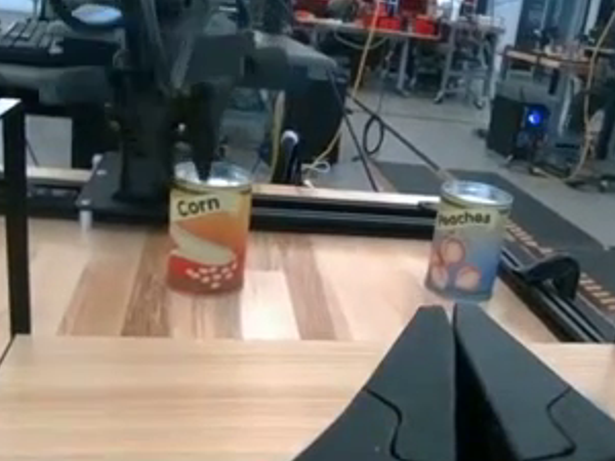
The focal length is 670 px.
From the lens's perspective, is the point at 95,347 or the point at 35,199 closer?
the point at 95,347

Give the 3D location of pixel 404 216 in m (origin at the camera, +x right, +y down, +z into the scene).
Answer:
(0.121, -0.017, 0.805)

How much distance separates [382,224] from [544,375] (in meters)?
0.700

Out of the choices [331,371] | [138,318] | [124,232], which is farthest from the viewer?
[124,232]

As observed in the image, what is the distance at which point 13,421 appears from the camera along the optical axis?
331mm

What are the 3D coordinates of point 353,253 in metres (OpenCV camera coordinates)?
(0.051, 0.024, 0.711)

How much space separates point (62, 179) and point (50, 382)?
1.541ft

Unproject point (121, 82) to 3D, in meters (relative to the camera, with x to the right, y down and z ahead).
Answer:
(-0.170, -0.137, 0.631)

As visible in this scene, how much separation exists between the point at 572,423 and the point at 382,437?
19mm

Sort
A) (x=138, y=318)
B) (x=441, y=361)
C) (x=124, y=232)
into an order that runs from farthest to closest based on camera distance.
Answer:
(x=124, y=232) → (x=138, y=318) → (x=441, y=361)

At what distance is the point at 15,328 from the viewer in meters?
0.414

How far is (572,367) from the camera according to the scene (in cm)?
43.6

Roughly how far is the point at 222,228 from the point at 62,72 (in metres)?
0.666

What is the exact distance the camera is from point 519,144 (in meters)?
4.495

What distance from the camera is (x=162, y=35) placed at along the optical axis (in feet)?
1.624

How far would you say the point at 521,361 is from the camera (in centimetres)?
7.9

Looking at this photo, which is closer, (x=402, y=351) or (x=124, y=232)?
(x=402, y=351)

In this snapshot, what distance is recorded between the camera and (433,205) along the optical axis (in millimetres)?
833

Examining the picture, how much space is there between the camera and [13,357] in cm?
38.8

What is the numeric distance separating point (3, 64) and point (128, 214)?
587mm

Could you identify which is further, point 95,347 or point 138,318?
point 138,318

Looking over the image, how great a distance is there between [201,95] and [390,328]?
0.252 meters

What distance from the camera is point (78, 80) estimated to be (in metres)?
1.092
